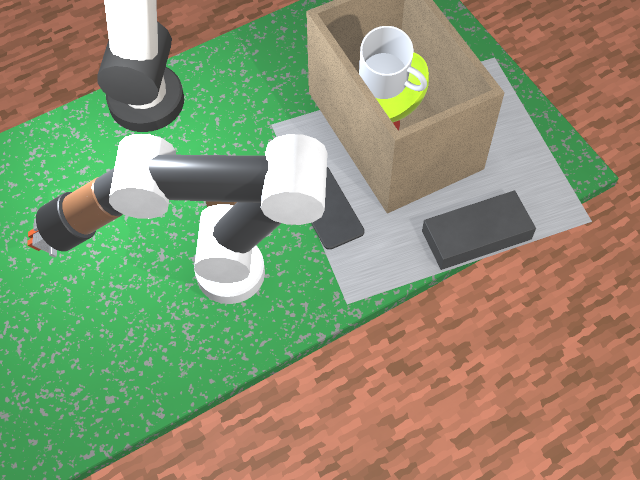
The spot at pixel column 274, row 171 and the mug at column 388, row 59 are 43 centimeters apart.
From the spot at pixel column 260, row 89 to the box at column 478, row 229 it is 50 centimeters.
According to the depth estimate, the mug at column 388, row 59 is 159 centimeters from the camera.
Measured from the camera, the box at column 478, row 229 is 155 centimeters away.
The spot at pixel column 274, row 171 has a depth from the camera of 126 centimeters.
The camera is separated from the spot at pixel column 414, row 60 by 160 centimeters.
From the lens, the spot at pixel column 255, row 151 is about 168 centimeters away.
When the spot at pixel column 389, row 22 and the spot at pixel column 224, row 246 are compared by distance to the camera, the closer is the spot at pixel column 224, row 246.
